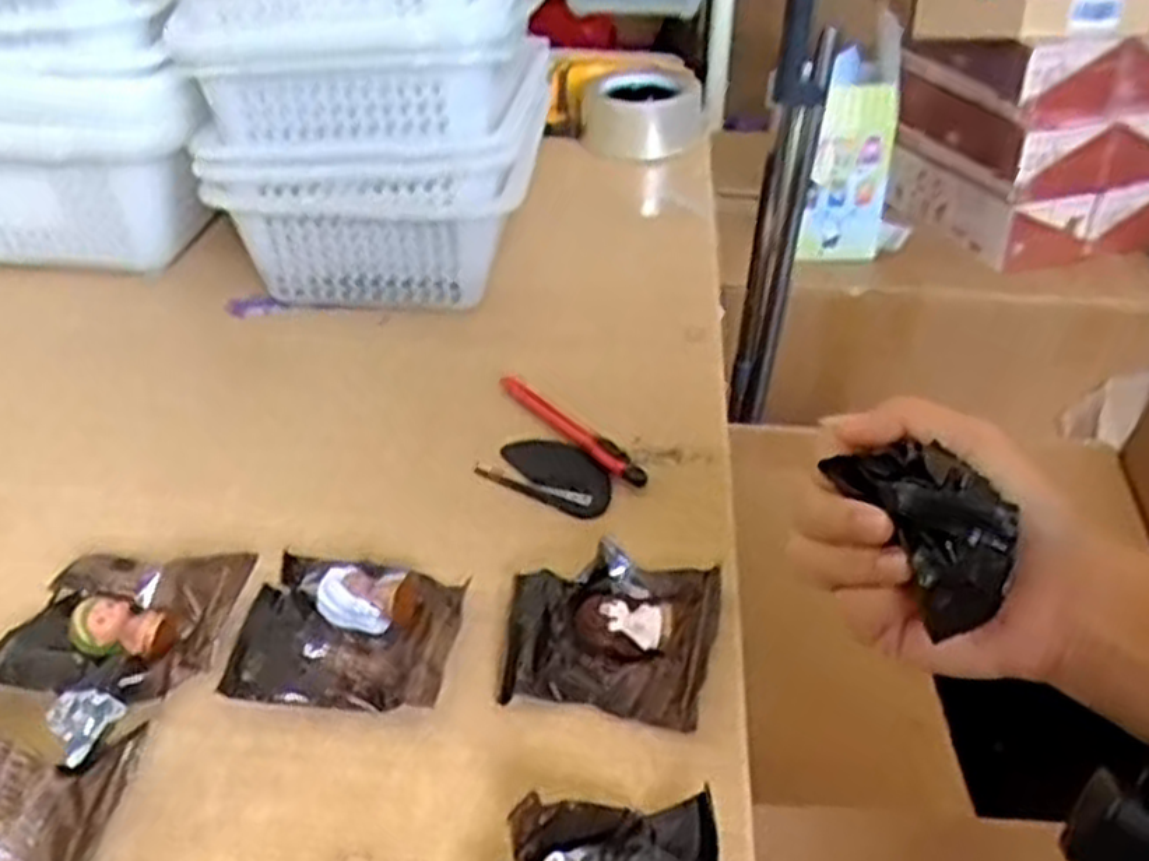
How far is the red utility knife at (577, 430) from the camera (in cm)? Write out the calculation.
Edges: (503, 376), (646, 485)
Physical size parallel to the image plane ≈ 9.9 cm
Size in pixels = sqrt((646 - 503)^2 + (485 - 376)^2) = 180 px
Focal length ≈ 1070 px
Depth = focal length * physical size / size in pixels = 1070 * 9.9 / 180 = 58.9 cm
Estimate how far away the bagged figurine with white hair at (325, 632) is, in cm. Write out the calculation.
Edges: (243, 622), (451, 649)
Physical size parallel to the image plane ≈ 8.9 cm
Size in pixels = sqrt((451 - 243)^2 + (649 - 622)^2) = 210 px
Depth = focal length * physical size / size in pixels = 1070 * 8.9 / 210 = 45.3 cm
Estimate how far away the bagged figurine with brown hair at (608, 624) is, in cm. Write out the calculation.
Edges: (509, 610), (714, 642)
Physical size parallel to the image plane ≈ 8.8 cm
Size in pixels = sqrt((714 - 509)^2 + (642 - 610)^2) = 207 px
Depth = focal length * physical size / size in pixels = 1070 * 8.8 / 207 = 45.5 cm
